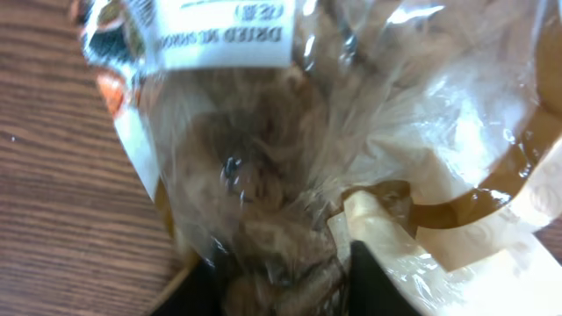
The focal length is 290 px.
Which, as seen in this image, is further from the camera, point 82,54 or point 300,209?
point 82,54

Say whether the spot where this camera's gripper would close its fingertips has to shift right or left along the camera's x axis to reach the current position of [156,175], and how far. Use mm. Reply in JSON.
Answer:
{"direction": "left", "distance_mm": 45}

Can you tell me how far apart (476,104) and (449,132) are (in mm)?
13

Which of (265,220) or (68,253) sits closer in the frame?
(265,220)

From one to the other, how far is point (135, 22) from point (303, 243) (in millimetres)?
97

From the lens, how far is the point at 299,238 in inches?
3.14

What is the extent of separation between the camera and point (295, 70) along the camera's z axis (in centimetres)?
9.9

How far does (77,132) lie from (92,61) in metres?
0.029

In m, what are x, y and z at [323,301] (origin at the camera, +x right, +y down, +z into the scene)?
(0.011, 0.038, 0.076)

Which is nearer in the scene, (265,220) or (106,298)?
(265,220)

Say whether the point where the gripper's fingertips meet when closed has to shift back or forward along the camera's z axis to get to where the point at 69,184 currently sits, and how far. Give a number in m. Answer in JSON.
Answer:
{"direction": "forward", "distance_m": 0.018}

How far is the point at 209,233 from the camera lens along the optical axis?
0.282ft

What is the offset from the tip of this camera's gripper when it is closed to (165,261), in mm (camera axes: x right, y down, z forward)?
(-45, 6, 16)

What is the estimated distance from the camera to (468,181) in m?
0.098

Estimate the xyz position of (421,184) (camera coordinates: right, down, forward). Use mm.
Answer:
(48, 9, 98)

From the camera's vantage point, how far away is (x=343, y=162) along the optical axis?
0.096 metres

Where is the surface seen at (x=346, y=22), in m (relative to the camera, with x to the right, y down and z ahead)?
(0.023, -0.048, 0.099)

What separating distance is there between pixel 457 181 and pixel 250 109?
75mm

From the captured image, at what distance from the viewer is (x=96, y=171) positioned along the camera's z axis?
0.112m

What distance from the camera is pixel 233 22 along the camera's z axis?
0.097 m

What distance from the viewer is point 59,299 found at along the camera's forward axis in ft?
0.375

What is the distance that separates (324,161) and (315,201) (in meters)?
0.014

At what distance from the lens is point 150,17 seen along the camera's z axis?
0.332 ft

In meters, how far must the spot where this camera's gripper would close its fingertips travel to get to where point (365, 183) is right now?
0.039
